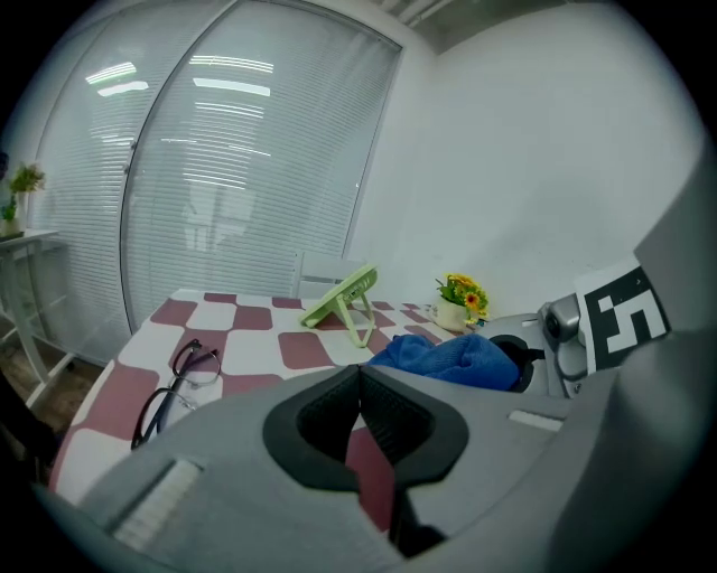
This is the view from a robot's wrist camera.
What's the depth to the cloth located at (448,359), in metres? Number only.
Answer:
0.103
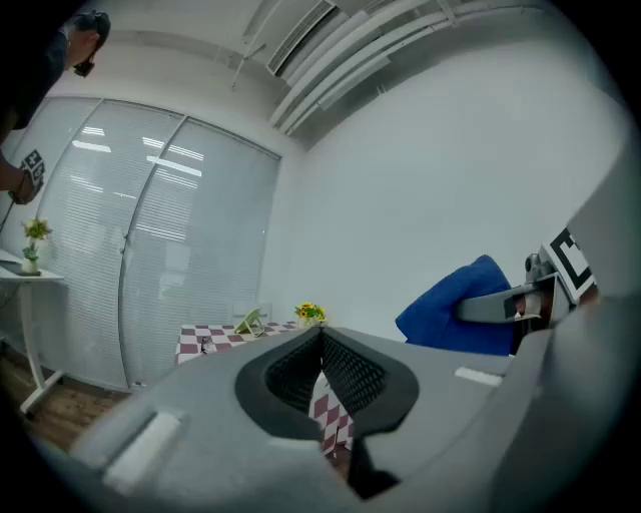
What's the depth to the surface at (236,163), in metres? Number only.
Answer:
1.179
